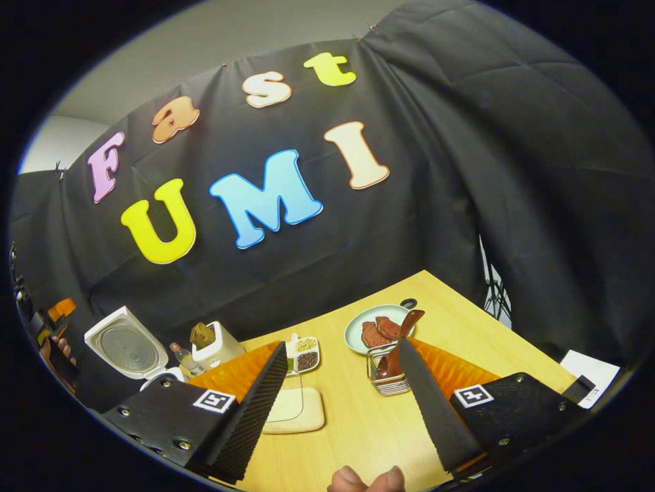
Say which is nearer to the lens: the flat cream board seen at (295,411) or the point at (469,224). the flat cream board seen at (295,411)
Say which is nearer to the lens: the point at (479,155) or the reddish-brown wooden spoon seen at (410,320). the reddish-brown wooden spoon seen at (410,320)
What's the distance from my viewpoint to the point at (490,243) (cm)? 66.6 centimeters
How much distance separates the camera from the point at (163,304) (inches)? 28.3 inches
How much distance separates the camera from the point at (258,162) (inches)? 28.5 inches
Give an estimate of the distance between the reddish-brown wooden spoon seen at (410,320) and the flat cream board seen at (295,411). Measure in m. 0.350 meters
